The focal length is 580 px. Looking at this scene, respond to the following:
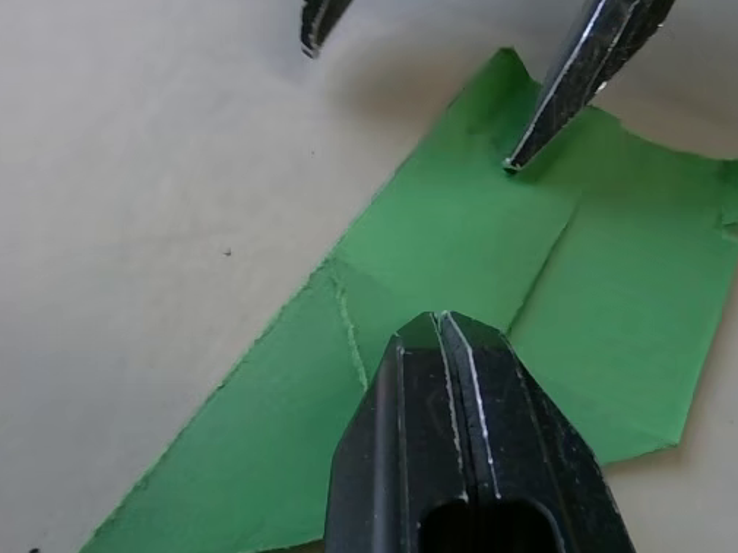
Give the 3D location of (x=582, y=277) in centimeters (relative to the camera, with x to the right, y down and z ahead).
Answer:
(4.3, 0.0, 11.3)

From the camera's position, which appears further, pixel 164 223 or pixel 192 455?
pixel 164 223

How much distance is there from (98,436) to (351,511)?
0.158 ft

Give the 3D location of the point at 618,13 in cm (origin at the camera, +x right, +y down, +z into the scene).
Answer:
(5.0, -5.3, 11.4)

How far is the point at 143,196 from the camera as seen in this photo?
4.44 inches

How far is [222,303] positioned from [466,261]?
0.046 meters

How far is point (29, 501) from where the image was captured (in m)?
0.082

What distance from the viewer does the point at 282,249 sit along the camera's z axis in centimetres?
11.0

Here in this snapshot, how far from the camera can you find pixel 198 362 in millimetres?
96

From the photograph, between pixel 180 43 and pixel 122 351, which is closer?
pixel 122 351

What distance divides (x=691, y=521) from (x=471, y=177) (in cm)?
7.6

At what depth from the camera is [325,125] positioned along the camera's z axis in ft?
0.415

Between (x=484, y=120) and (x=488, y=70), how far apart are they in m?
0.017

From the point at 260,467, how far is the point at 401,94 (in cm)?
8.8

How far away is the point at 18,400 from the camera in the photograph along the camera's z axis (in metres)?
0.090

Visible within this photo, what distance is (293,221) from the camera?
0.373ft

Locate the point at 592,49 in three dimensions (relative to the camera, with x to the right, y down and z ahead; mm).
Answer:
(46, -46, 116)

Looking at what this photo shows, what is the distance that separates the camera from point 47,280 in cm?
10.2

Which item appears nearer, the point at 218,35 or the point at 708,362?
the point at 708,362

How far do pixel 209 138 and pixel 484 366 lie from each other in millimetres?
79

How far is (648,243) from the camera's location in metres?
0.120
